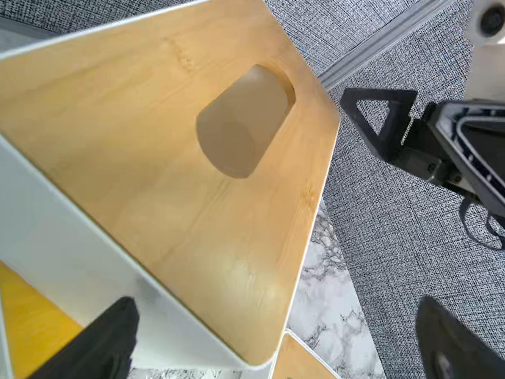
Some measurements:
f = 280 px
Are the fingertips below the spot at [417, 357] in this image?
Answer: no
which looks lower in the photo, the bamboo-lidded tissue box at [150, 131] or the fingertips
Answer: the fingertips
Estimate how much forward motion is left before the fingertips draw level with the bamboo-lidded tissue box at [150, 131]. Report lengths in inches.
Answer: 1.3 inches
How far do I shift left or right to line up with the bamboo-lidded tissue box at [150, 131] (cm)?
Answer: 4.4 centimetres to the left
